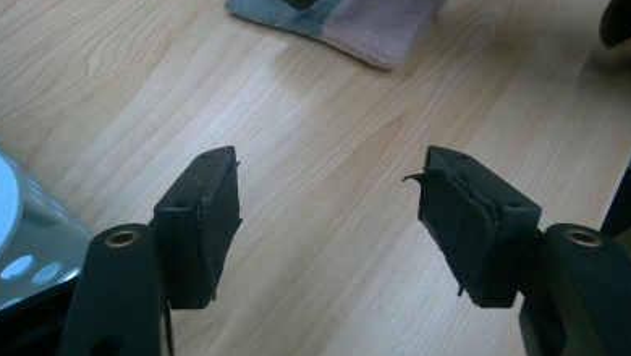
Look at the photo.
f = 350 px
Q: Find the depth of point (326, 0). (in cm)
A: Somewhere near 22.1 centimetres.
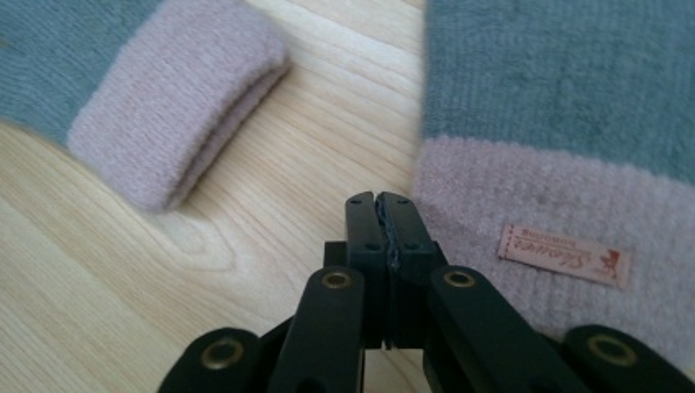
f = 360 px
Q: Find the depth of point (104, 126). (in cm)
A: Somewhere near 12.5 centimetres.
